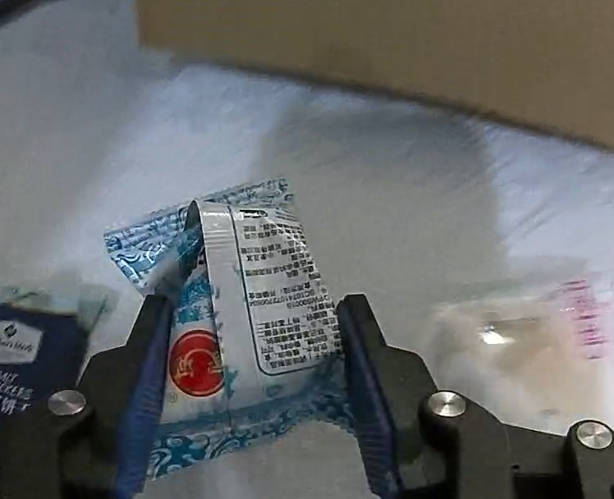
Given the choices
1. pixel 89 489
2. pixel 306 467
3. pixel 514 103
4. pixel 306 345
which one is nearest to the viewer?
pixel 89 489

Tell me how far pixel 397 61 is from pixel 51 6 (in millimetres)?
313

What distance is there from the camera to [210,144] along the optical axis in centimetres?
23.1

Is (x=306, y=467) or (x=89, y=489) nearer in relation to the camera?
(x=89, y=489)

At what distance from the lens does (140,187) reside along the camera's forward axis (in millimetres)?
221

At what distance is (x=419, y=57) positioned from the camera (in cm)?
18.6

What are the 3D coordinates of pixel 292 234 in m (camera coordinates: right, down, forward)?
(-0.003, -0.004, 0.118)

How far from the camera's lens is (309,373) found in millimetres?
109

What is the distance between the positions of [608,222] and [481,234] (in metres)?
0.056

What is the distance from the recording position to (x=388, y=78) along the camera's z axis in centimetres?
19.6

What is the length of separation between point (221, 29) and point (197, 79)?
0.055 metres

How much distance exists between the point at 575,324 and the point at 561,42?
0.102 metres

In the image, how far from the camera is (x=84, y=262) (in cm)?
20.1

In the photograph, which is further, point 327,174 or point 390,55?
point 327,174

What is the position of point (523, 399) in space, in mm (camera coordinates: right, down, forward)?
(54, 39, 115)

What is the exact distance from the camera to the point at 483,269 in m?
0.178

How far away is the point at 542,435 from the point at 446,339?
48mm

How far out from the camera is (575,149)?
202 mm

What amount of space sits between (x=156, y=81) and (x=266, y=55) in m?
0.086

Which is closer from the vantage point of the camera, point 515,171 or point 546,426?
point 546,426

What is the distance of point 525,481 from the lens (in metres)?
0.072

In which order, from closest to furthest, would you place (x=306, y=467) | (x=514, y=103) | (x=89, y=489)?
(x=89, y=489) < (x=306, y=467) < (x=514, y=103)

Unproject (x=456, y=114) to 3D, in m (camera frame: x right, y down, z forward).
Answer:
(0.071, -0.061, 0.223)
